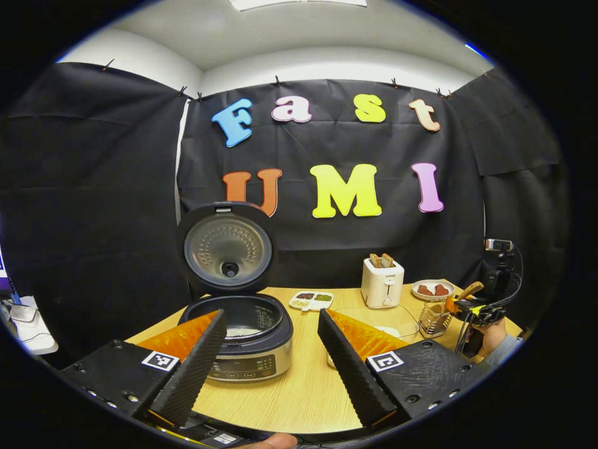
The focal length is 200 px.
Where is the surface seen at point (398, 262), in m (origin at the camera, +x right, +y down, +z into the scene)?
(0.500, 0.208, 0.884)

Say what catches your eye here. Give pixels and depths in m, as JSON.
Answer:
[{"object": "rice cooker", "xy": [247, 337], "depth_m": 0.260}]

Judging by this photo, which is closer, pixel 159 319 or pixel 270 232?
pixel 270 232

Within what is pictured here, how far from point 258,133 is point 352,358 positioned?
1090 mm

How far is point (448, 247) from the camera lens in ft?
2.61

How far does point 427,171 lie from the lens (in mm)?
826

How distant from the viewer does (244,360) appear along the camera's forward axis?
226 millimetres

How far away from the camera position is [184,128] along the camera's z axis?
93.6 cm

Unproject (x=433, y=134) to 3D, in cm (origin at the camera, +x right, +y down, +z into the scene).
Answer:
(77.1, -56.4, 81.0)

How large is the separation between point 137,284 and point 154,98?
1159 mm

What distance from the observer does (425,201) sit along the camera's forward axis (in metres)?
0.83

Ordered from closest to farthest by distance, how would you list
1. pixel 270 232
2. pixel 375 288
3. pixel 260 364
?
1. pixel 260 364
2. pixel 270 232
3. pixel 375 288

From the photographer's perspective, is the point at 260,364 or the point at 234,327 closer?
the point at 260,364

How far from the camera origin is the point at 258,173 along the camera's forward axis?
0.94 m

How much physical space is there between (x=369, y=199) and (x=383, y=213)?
10.4 cm

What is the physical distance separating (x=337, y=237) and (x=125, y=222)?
101.5 cm

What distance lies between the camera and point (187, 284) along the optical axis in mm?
992

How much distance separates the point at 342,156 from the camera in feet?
2.96
